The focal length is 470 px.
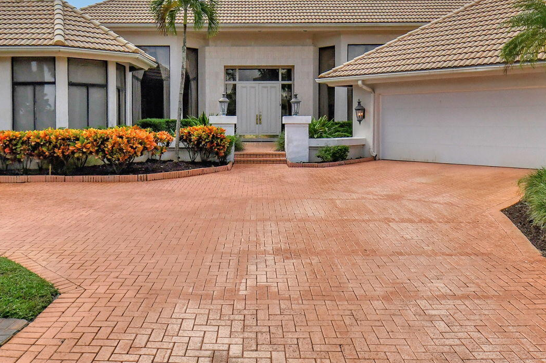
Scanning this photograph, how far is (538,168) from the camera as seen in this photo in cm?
1273

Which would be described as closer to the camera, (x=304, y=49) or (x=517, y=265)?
(x=517, y=265)

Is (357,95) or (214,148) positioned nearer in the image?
(214,148)

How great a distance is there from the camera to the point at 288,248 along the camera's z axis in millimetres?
6190

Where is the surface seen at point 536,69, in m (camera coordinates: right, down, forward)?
(6.78, -2.95, 12.36)

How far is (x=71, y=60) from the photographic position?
12.4 m

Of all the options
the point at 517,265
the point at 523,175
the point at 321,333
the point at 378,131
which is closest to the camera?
the point at 321,333

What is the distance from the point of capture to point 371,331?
4008 millimetres

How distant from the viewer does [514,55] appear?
11.4 meters

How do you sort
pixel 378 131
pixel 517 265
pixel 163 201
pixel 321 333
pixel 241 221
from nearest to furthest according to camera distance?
1. pixel 321 333
2. pixel 517 265
3. pixel 241 221
4. pixel 163 201
5. pixel 378 131

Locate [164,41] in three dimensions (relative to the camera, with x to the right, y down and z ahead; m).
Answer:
(-4.20, -5.41, 17.35)

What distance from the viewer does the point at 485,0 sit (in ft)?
50.1

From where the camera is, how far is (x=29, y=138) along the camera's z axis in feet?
36.7

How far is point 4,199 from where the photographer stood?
9.02m

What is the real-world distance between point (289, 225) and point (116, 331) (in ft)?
12.5

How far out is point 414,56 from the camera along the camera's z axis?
1407cm

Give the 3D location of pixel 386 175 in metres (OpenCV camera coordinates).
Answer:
(2.85, -0.23, 12.34)

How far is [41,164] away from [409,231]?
9.00 meters

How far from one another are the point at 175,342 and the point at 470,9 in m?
15.2

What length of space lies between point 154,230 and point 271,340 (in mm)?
3524

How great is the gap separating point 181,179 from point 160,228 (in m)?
4.86

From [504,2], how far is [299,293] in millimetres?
13834

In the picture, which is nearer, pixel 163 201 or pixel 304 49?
pixel 163 201
